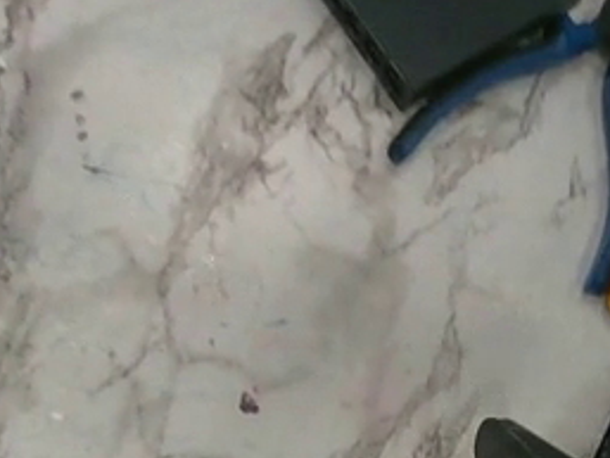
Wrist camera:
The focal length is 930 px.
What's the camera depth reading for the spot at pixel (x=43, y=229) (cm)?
39.2

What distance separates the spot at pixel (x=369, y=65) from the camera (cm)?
43.6

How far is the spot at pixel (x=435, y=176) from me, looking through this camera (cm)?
42.5

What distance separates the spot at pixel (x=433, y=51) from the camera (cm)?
41.5

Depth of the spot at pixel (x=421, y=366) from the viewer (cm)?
39.8

